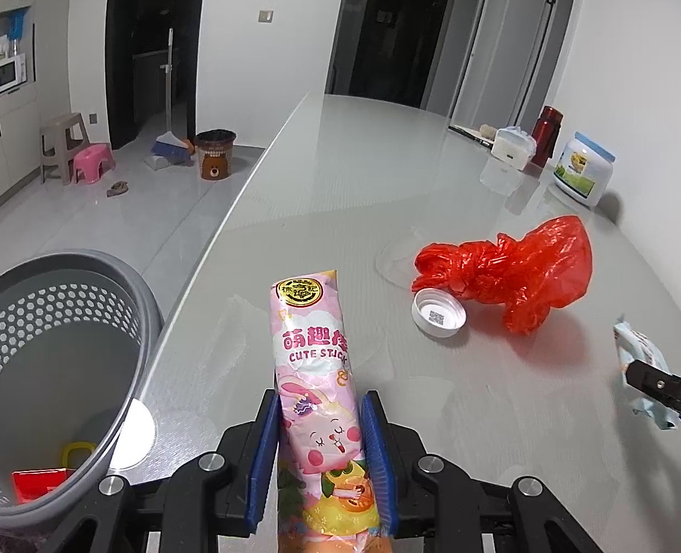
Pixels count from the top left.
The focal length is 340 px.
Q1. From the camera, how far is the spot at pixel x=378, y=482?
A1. 8 cm

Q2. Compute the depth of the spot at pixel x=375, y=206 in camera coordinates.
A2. 36 cm

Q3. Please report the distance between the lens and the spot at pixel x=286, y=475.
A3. 10 cm

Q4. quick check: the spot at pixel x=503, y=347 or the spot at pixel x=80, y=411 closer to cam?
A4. The spot at pixel x=503, y=347

